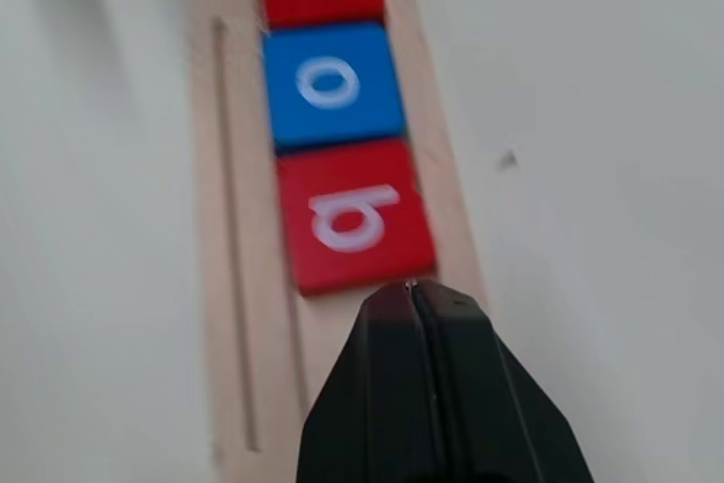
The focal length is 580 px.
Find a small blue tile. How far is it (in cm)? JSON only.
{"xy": [333, 88], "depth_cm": 14.8}
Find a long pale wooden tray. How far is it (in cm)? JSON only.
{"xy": [275, 341], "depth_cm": 13.4}
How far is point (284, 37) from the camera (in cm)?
15.3
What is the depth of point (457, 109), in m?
0.156
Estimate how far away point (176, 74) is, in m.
0.156
